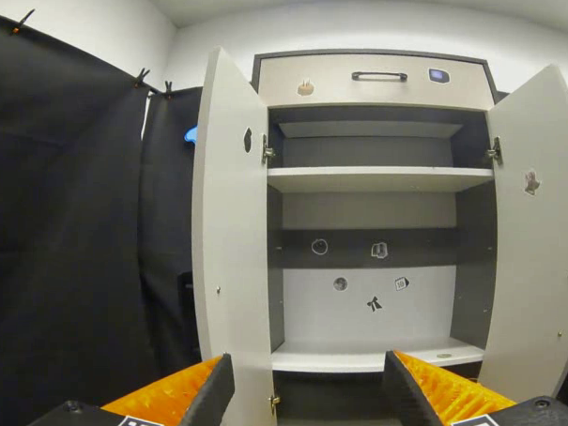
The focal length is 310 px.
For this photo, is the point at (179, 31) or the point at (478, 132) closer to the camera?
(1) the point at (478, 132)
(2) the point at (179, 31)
1
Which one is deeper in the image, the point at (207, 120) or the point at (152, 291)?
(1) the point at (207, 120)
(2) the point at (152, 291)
2
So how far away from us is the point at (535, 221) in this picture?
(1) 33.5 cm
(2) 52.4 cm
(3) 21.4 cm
1
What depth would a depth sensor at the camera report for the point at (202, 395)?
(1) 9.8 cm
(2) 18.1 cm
1
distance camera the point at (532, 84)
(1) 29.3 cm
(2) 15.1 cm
1
